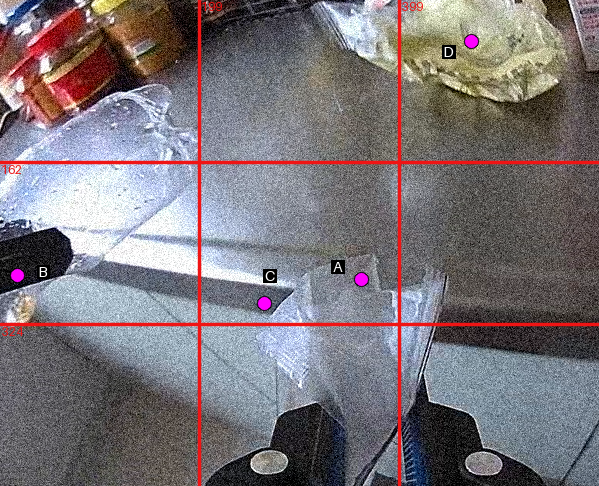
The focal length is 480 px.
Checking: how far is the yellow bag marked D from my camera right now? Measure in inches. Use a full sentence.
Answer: The depth at the yellow bag marked D is 9.4 inches.
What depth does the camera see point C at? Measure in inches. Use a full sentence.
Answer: The camera sees point C at a depth of 9.5 inches.
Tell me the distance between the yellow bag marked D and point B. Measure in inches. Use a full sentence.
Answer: The yellow bag marked D and point B sit about 9.8 inches from each other.
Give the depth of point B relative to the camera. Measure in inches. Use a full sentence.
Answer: Point B lies at roughly 5.8 inches from the camera.
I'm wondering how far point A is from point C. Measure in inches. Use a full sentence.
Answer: From point C to point A it is 5.1 inches.
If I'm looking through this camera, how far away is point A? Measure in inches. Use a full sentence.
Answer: The range from the camera to point A is 4.6 inches.
